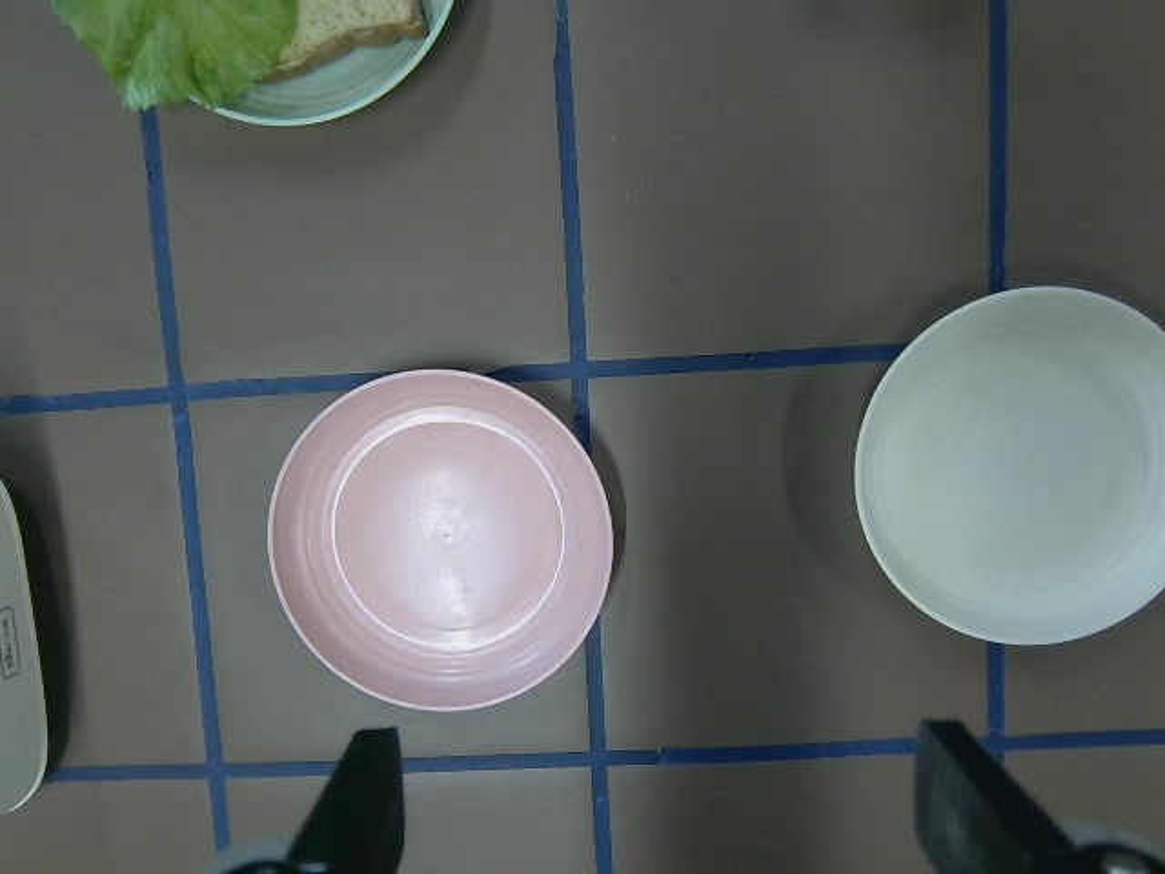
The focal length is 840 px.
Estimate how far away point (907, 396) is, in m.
0.482
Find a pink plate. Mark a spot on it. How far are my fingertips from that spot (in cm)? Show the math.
Where the fingertips would meet: at (652, 743), depth: about 16.0 cm
Pink plate: at (439, 523), depth: about 51.2 cm
Ahead = object depth - fingertip depth = 51.2 - 16.0 = 35.2 cm
Right of the fingertips: about -10.2 cm
Down from the fingertips: about -0.7 cm
Distance = sqrt(ahead^2 + right^2 + down^2) = sqrt(35.2^2 + (-10.2)^2 + (-0.7)^2) = 36.7 cm
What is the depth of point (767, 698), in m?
0.517
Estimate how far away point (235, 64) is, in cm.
45.8
